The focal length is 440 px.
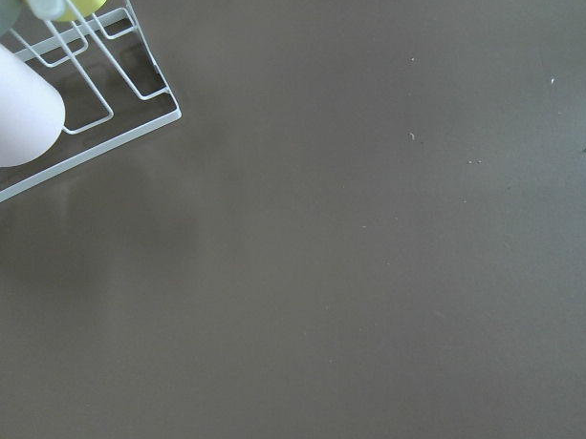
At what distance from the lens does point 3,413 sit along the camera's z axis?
1.151 feet

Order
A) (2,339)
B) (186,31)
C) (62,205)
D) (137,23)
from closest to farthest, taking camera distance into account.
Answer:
(2,339) → (62,205) → (137,23) → (186,31)

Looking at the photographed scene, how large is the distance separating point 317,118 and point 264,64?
0.080 m

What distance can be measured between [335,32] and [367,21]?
3.8cm

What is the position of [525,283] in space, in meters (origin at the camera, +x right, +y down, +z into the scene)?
(0.210, 0.058, 0.403)

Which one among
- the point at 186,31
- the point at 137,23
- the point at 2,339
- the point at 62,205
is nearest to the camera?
the point at 2,339

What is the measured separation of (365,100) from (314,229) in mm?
144

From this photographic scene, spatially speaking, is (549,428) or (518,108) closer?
(549,428)

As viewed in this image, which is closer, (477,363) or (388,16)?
(477,363)

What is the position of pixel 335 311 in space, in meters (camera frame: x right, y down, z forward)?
(0.037, 0.080, 0.387)

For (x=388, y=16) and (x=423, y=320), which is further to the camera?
(x=388, y=16)

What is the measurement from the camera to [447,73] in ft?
1.501

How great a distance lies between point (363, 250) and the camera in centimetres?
40.3

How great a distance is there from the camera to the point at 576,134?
1.465 feet

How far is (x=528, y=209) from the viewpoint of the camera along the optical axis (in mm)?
422

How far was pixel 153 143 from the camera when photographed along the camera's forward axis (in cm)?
42.0

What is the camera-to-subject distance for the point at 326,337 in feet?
1.249

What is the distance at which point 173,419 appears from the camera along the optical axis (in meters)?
0.357

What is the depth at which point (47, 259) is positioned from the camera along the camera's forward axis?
15.20 inches

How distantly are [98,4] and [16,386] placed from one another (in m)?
0.321

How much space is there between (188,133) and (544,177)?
0.346 metres

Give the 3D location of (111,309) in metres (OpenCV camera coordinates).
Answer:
(-0.155, 0.077, 0.378)

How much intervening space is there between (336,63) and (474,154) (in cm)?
16.4
